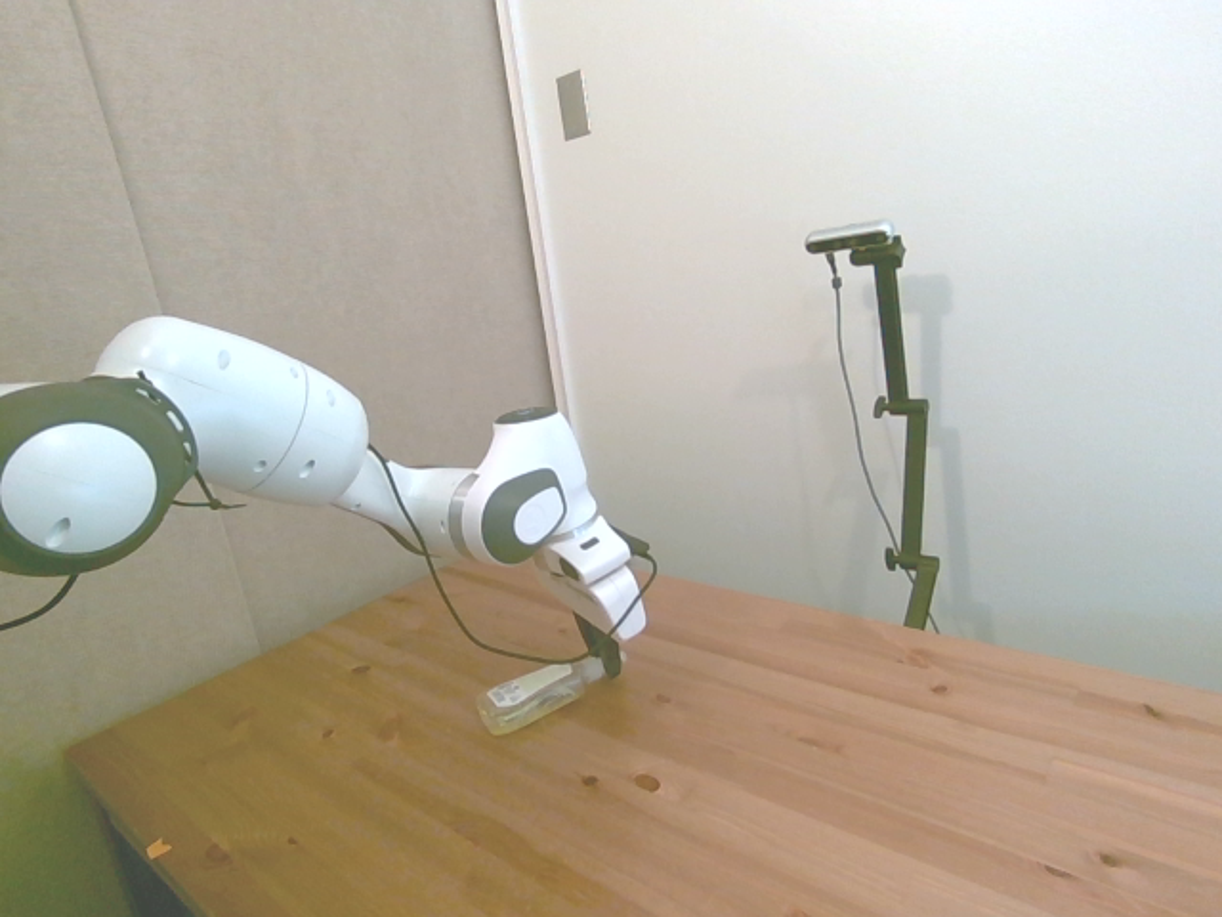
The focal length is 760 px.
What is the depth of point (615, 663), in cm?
91.5
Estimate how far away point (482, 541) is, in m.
0.721
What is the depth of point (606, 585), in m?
0.795
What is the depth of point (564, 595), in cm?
90.3
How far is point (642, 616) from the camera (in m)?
0.813
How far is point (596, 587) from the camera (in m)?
0.793
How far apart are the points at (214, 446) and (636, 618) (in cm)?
45.6
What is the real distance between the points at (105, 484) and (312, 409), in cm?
16.7
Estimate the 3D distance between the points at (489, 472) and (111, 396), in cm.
36.4
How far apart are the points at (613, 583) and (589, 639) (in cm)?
15.2
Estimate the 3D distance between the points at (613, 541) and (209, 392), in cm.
43.4
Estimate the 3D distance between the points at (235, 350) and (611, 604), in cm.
43.9
